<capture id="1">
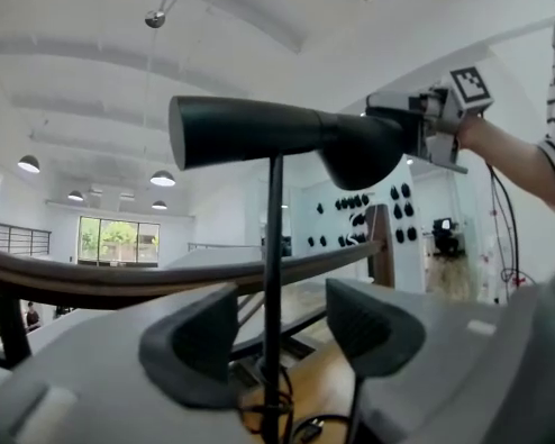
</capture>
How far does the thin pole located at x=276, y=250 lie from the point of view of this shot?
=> 0.5 feet
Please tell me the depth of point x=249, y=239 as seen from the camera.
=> 12.0 feet
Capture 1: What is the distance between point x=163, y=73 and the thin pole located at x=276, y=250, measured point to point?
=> 12.9 feet
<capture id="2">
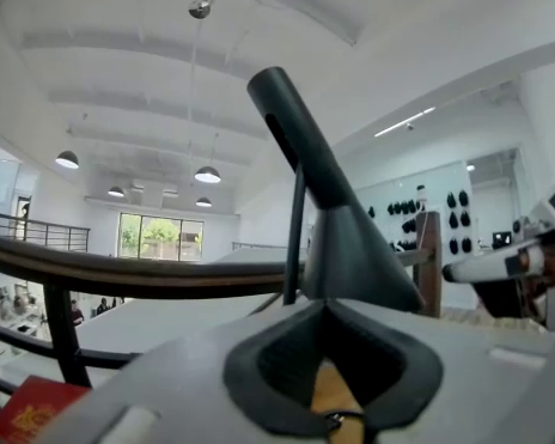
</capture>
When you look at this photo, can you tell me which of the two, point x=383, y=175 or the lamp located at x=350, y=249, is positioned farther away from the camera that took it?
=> point x=383, y=175
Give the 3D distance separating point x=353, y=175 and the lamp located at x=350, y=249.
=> 16.8 feet
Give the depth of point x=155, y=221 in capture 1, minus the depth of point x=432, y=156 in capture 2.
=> 11.8 feet
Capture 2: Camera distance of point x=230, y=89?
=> 10.7 feet
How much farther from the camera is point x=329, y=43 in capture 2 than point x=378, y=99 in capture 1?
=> 5.9 feet
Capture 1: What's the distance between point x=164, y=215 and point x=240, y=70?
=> 20.7 feet
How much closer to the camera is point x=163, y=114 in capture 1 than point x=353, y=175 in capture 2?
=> 4.9 feet
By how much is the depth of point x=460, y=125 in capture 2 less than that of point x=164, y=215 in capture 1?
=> 14.4 feet
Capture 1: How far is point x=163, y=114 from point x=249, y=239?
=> 12.3 feet
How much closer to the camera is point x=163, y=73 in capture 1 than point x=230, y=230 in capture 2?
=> 18.7 feet
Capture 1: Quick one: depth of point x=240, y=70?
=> 7.8 feet
